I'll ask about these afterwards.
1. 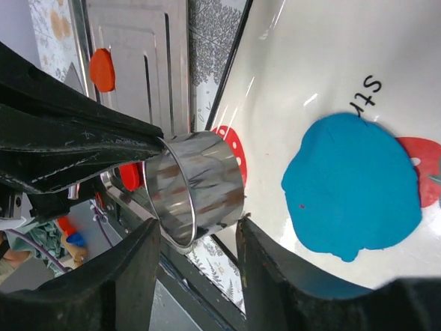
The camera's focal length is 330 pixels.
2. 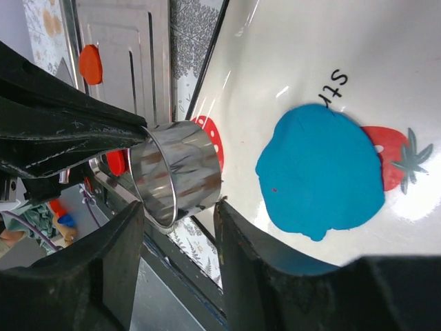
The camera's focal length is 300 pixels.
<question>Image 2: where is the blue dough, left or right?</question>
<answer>right</answer>
